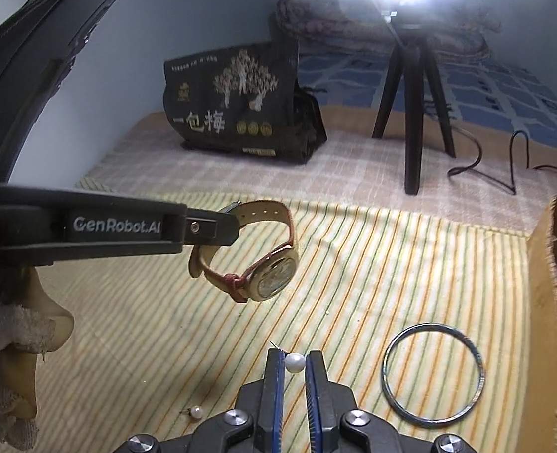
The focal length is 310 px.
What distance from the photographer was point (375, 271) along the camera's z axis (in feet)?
0.736

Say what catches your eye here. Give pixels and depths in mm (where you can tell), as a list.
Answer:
- white pearl earring (294,362): 115 mm
- cardboard box (545,279): 135 mm
- watch (267,270): 146 mm
- blue bangle (433,374)

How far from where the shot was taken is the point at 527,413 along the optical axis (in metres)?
0.106

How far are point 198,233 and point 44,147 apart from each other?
1.624 feet

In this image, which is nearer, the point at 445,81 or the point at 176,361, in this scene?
the point at 176,361

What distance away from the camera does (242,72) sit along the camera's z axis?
1.107 feet

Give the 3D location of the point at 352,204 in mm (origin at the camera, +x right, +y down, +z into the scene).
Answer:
(71, -22, 289)

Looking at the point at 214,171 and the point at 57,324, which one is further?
the point at 214,171

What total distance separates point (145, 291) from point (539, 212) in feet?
1.348

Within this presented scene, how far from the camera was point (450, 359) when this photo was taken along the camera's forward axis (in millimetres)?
161

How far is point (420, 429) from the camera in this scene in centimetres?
13.2

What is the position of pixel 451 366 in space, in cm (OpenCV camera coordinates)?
(11.0, 8.4, 15.7)

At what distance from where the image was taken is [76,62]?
1.396 feet

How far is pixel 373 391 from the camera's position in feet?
0.517

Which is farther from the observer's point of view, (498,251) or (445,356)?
(498,251)

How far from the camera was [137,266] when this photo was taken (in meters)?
0.279

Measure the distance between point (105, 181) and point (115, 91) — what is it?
232 millimetres
